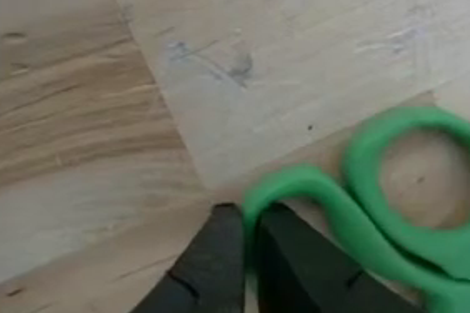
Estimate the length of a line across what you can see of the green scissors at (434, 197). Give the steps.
True size: about 3.4 cm
Edge pixels: (399, 279), (467, 122)
Size in pixels = sqrt((467 - 399)^2 + (279 - 122)^2) = 171 px
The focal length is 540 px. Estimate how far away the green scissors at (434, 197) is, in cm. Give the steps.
Depth = focal length * true size / size in pixels = 540 * 3.4 / 171 = 10.7 cm
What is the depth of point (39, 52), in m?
0.092
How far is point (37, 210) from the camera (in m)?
0.101
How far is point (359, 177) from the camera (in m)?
0.101
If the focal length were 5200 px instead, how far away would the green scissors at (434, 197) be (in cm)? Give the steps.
Depth = focal length * true size / size in pixels = 5200 * 3.4 / 171 = 103.4 cm
